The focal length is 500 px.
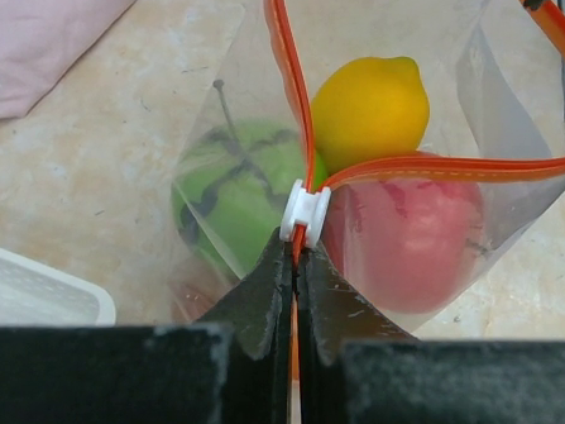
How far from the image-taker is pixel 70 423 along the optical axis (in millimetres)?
32

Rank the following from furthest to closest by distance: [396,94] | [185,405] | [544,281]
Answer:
[544,281], [396,94], [185,405]

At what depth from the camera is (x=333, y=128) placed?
10.31 inches

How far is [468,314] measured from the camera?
350mm

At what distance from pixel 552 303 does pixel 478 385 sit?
0.374m

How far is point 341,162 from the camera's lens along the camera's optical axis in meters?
0.267

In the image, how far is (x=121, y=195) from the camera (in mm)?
387

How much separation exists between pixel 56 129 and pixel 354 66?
0.892 ft

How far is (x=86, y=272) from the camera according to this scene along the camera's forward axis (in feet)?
1.184

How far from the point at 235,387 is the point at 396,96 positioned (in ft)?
0.770

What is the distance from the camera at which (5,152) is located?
401 millimetres

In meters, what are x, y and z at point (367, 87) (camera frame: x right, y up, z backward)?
(0.045, 0.065, -0.256)

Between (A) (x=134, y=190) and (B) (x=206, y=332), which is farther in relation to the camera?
(A) (x=134, y=190)

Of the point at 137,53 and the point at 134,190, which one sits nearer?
the point at 134,190

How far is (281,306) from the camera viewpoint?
3.61 inches

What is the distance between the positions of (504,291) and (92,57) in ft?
1.301

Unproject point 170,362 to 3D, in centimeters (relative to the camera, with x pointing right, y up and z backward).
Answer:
(-0.7, -1.0, -3.4)

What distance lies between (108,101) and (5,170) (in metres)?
0.097

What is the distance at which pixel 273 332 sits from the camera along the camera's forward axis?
0.258 ft

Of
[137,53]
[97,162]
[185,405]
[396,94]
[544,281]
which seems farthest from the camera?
[137,53]

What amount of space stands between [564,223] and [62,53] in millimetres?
434

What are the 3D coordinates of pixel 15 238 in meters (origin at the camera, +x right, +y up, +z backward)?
(-0.198, -0.019, -0.371)

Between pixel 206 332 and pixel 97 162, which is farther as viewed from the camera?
pixel 97 162
